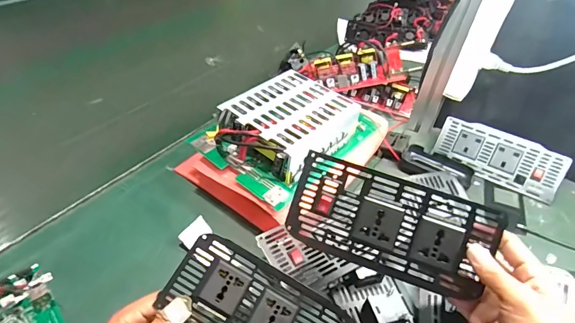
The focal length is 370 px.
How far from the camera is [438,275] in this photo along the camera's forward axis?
34.0cm

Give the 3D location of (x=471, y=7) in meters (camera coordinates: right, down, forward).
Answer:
(0.261, -0.218, 0.523)

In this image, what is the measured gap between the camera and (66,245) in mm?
442

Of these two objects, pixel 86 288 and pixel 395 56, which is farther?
pixel 395 56

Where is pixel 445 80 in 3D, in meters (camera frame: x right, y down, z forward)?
(0.257, -0.131, 0.600)

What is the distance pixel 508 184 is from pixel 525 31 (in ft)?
0.767

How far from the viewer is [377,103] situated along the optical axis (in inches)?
29.29

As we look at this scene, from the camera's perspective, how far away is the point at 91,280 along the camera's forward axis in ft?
1.376

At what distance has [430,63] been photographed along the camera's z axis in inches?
23.80

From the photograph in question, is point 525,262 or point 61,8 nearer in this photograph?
point 525,262

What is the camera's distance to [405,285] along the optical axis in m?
0.445

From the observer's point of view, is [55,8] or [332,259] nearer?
[332,259]

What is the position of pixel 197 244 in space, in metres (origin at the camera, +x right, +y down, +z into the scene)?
(-0.094, 0.087, 0.378)

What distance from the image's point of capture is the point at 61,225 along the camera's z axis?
1.529 feet

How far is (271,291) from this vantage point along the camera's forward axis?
1.233 feet

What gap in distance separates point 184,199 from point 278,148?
15.7 cm

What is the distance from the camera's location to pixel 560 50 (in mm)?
529

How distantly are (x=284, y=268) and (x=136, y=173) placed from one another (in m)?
0.276

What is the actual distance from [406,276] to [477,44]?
388 millimetres

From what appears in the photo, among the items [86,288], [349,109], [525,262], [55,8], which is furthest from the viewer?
[55,8]

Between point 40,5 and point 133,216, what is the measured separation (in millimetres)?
1041

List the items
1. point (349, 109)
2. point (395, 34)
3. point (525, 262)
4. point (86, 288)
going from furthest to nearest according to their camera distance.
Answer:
1. point (395, 34)
2. point (349, 109)
3. point (86, 288)
4. point (525, 262)

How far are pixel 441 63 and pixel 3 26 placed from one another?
4.061ft
